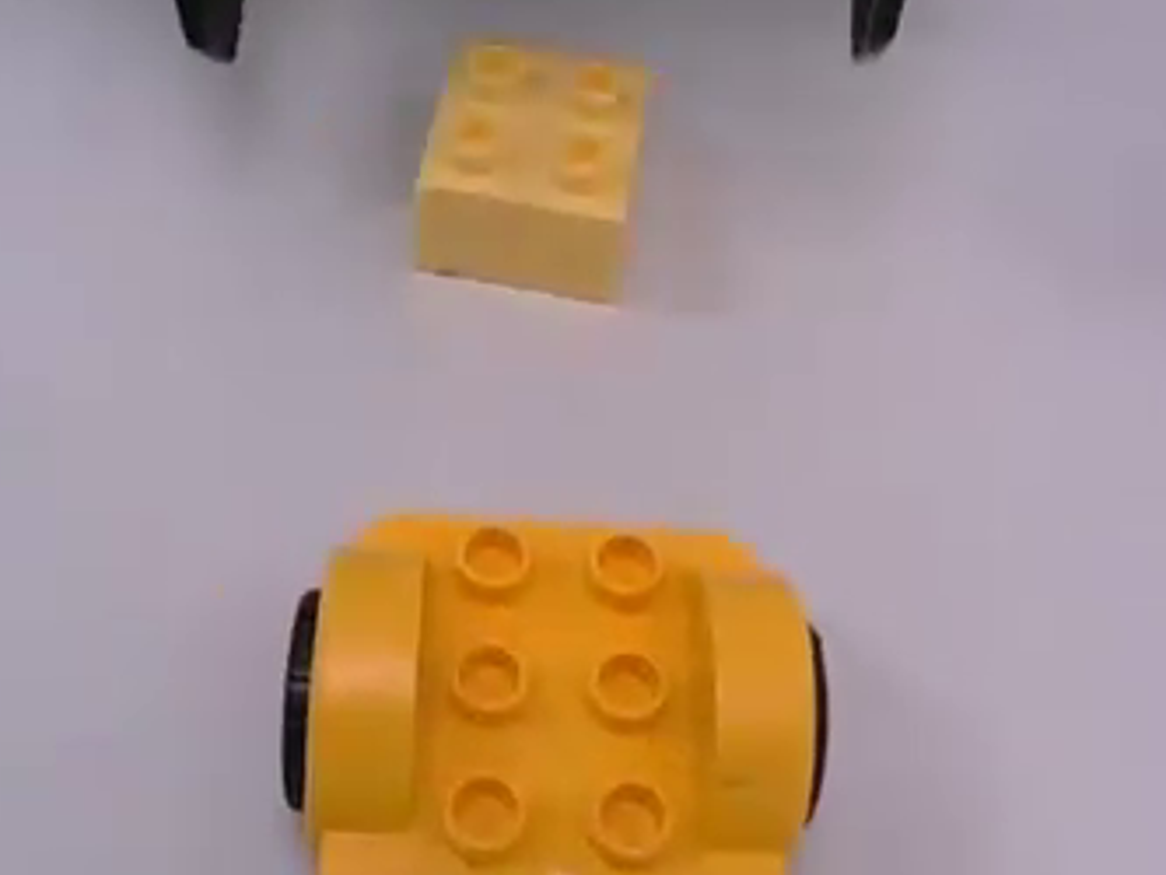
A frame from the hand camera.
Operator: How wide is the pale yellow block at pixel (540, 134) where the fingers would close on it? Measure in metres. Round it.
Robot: 0.03
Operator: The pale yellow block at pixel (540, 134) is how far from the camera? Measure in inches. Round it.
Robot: 8
